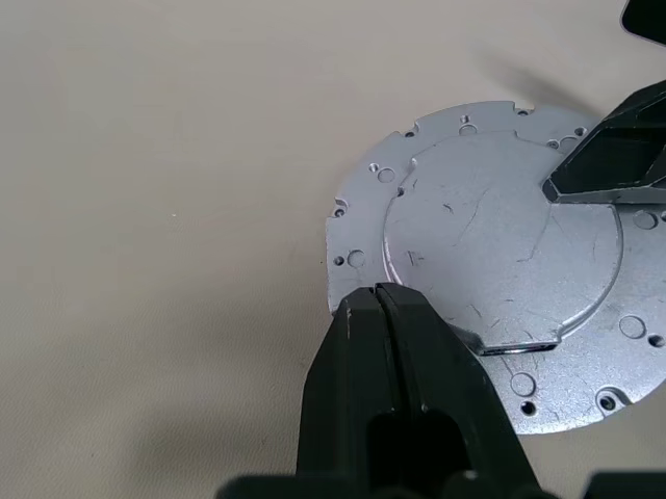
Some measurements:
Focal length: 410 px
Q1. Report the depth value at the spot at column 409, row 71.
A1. 203 millimeters.

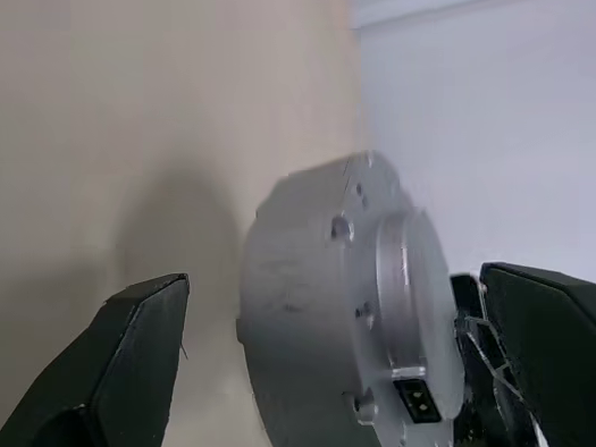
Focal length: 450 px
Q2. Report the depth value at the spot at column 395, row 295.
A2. 101 millimeters.

